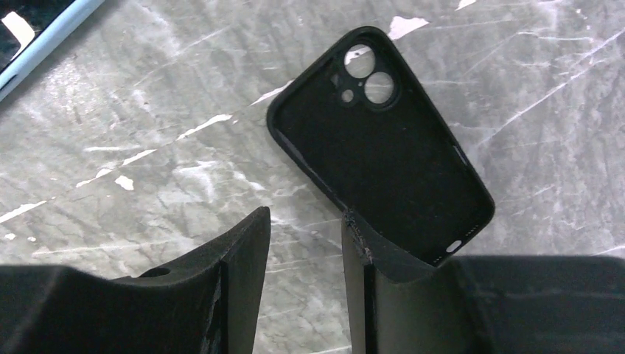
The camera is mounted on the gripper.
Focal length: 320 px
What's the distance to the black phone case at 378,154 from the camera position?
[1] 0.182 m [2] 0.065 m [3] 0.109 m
[1] 0.182 m
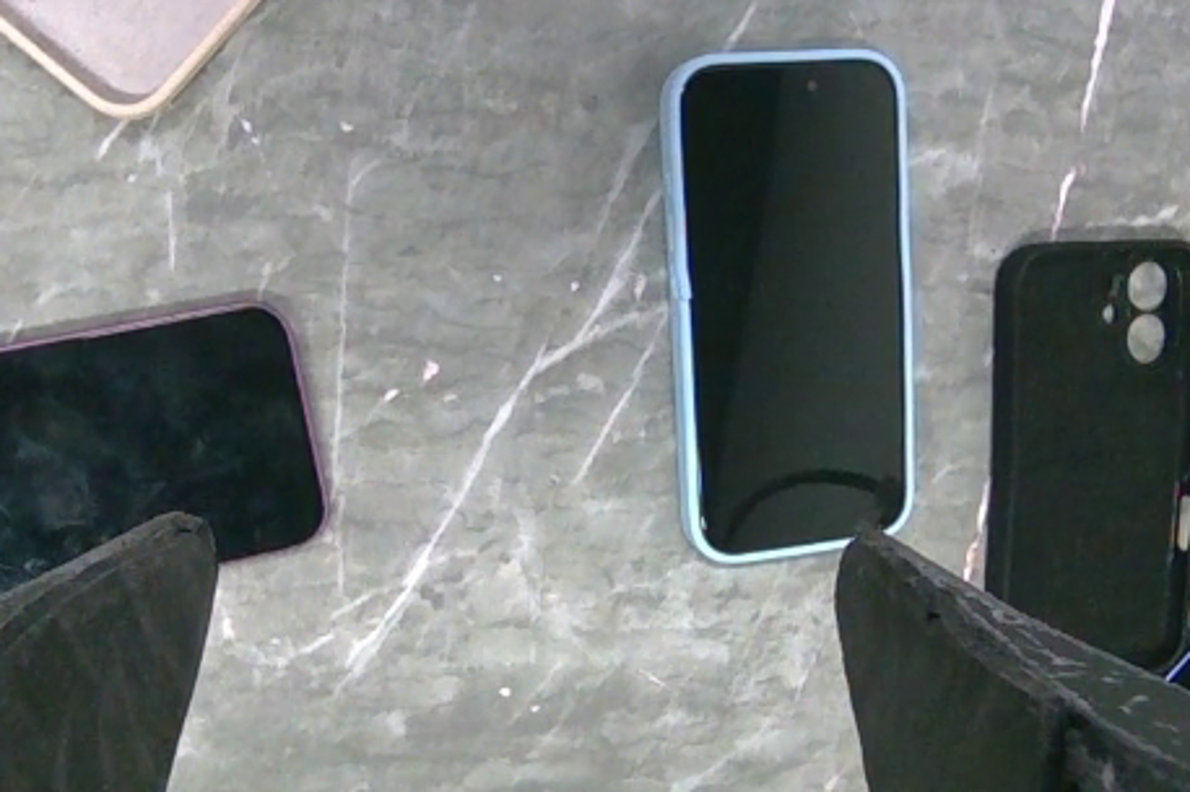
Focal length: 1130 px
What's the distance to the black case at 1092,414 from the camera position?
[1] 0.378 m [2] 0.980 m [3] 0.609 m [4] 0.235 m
[1] 0.378 m
